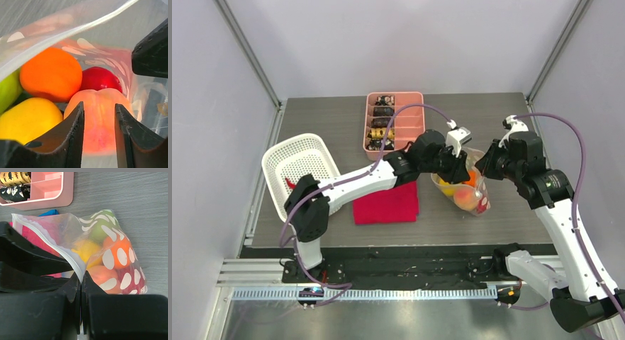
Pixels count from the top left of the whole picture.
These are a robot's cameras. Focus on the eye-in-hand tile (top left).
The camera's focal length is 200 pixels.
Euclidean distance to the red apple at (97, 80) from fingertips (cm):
11.4
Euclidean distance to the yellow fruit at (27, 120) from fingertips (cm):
10.7
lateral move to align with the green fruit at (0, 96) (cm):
12.4 left
